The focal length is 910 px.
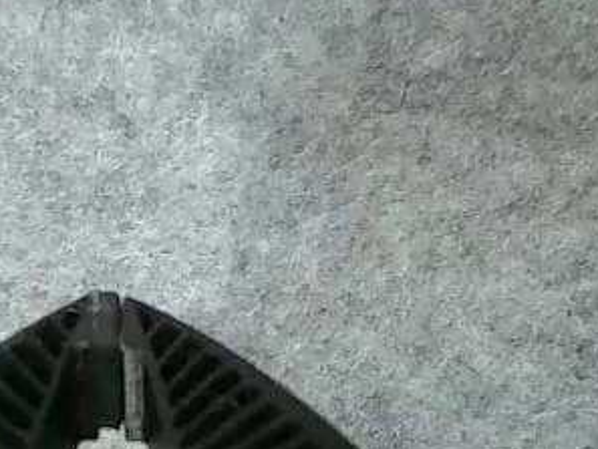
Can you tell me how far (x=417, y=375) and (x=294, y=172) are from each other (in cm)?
5.0

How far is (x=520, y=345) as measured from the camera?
18.7 centimetres

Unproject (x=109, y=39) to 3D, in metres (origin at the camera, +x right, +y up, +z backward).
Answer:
(-0.032, 0.032, -0.152)

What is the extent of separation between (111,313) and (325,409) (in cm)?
7.4

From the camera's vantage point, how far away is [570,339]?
0.19 meters

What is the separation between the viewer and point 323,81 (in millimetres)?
160

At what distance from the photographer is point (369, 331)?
0.596 ft

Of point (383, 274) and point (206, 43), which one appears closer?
point (206, 43)

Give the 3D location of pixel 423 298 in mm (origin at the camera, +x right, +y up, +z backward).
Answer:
(23, -14, -180)

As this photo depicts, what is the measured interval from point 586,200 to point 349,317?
1.86 inches

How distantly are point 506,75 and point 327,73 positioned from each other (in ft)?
0.10

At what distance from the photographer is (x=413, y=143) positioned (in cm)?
16.7

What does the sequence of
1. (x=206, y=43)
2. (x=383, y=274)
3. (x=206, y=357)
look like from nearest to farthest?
1. (x=206, y=357)
2. (x=206, y=43)
3. (x=383, y=274)

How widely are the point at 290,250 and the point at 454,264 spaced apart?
1.19 inches

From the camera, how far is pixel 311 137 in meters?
0.16

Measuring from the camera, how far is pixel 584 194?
6.87 inches

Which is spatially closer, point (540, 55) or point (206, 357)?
point (206, 357)

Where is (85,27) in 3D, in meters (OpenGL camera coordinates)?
(-0.036, 0.033, -0.151)

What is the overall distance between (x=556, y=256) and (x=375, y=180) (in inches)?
1.46

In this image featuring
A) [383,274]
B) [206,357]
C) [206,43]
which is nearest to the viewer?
[206,357]

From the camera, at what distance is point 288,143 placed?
164mm

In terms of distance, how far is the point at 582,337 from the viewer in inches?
7.37
